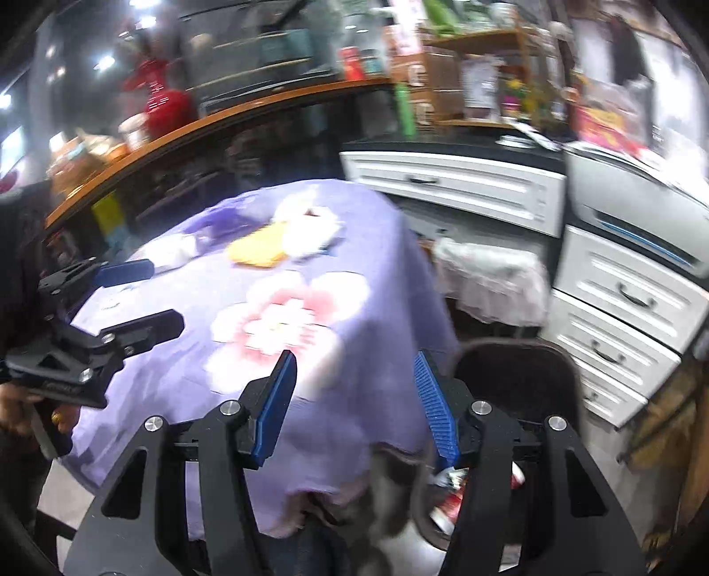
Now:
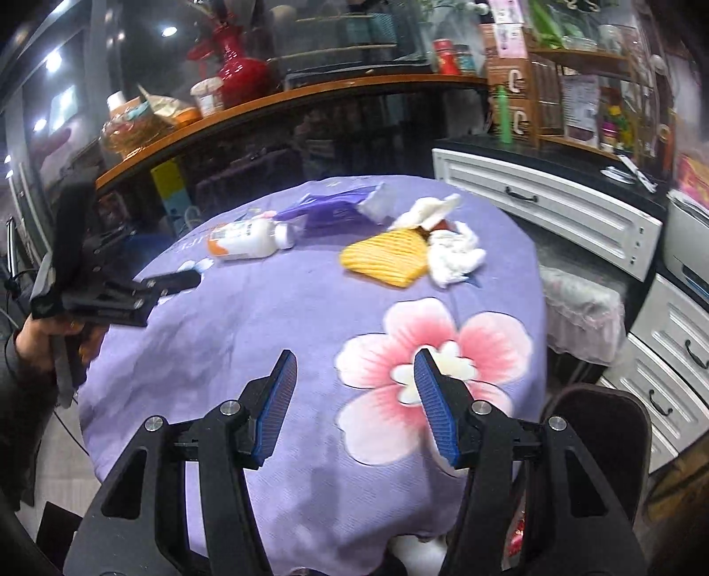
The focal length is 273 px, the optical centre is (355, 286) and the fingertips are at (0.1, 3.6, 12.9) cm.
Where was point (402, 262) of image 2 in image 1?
[270, 248]
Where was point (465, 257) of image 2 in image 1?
[318, 233]
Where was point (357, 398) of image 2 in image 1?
[219, 348]
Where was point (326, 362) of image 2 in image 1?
[205, 328]
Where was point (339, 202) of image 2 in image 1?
[225, 209]
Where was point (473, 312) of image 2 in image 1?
[318, 274]
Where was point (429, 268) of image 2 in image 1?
[283, 246]
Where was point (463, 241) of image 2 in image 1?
[318, 221]
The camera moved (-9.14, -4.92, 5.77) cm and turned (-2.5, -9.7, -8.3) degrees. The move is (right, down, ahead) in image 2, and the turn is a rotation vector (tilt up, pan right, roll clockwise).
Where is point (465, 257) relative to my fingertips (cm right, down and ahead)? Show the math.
Match in image 1: (318, 233)
Lens distortion: too large to triangulate
Estimated depth ≈ 26.1 cm
Right of the camera ≈ 11.3 cm
Down from the camera ≈ -3.0 cm
Offset = (right, down, depth) - fingertips = (11.3, -3.0, 26.1) - (0.1, 3.6, 12.9) = (11.2, -6.6, 13.2) cm
Between the fingers? no
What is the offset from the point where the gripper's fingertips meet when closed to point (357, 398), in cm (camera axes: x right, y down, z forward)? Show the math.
Match in image 1: (219, 348)
Lens distortion: too large to triangulate
Estimated depth ≈ 18.7 cm
Right of the camera ≈ 0.2 cm
Down from the camera ≈ 8.1 cm
Offset = (right, down, depth) - fingertips = (0.2, 8.1, 18.7) - (0.1, 3.6, 12.9) = (0.1, 4.5, 5.8) cm
Between the fingers? no
